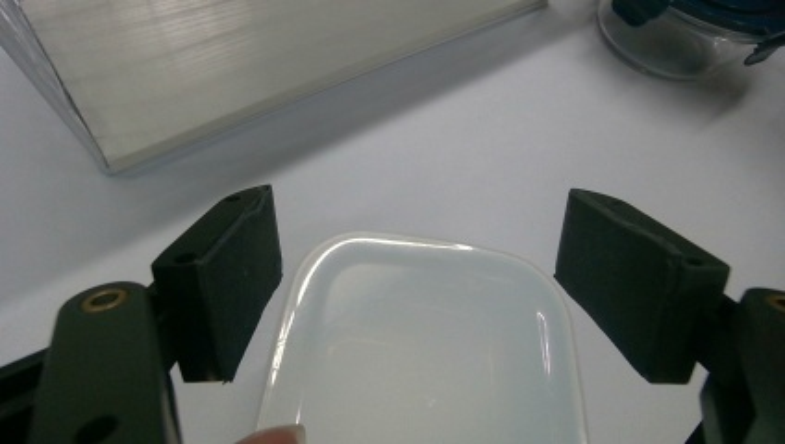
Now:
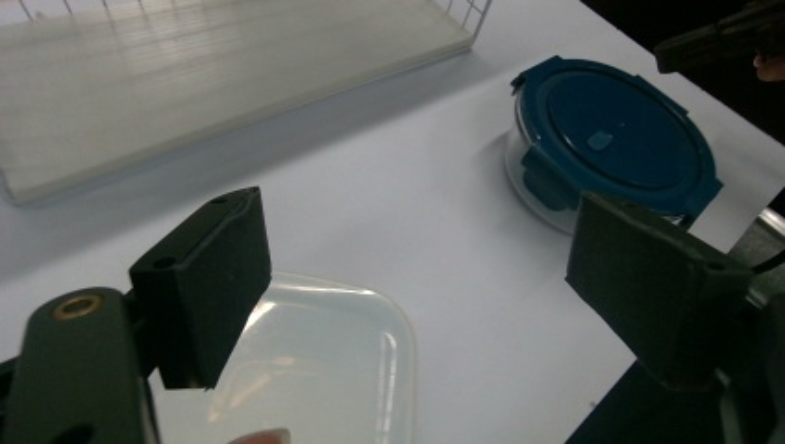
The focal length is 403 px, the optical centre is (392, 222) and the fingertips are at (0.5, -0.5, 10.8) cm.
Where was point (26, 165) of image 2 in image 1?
[118, 132]
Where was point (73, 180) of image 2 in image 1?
[163, 147]
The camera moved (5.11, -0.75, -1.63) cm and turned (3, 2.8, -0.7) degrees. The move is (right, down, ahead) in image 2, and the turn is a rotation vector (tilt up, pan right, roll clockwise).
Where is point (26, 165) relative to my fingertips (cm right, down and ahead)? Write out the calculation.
Same point in image 1: (118, 132)
Lens distortion: small
With the camera's turn undone = (118, 132) rotated by (-3, -2.8, 0.7) degrees = (92, 148)
Parallax in x = 92 - 26 = 66 px
Pixels from centre = 92 - 392 = -300 px
Depth = (focal length * move right - pixels from centre * move ahead) / parallax = (403 * 5.11 - (-300) * (-1.63)) / 66 = (2059.33 - 489) / 66 = 1570.33 / 66 = 23.8 cm
Right of the camera ≈ -21.8 cm
Down from the camera ≈ -3.4 cm
Offset = (right, down, depth) - fingertips = (-21.8, -3.4, 23.8) - (0.5, -0.5, 10.8) = (-22.3, -2.9, 13.0) cm
Would the fingertips close on that exact spot? no
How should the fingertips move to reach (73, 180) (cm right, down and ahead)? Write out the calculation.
Same point in image 1: (163, 147)
Lens distortion: small
With the camera's turn undone = (163, 147) rotated by (-3, -2.8, 0.7) degrees = (139, 164)
Parallax in x = 139 - 73 = 66 px
Pixels from centre = 139 - 392 = -253 px
Depth = (focal length * move right - pixels from centre * move ahead) / parallax = (403 * 5.11 - (-253) * (-1.63)) / 66 = (2059.33 - 412.39) / 66 = 1646.94 / 66 = 25.0 cm
Right of the camera ≈ -20.1 cm
Down from the camera ≈ -2.6 cm
Offset = (right, down, depth) - fingertips = (-20.1, -2.6, 25.0) - (0.5, -0.5, 10.8) = (-20.6, -2.1, 14.2) cm
Would the fingertips close on that exact spot? no
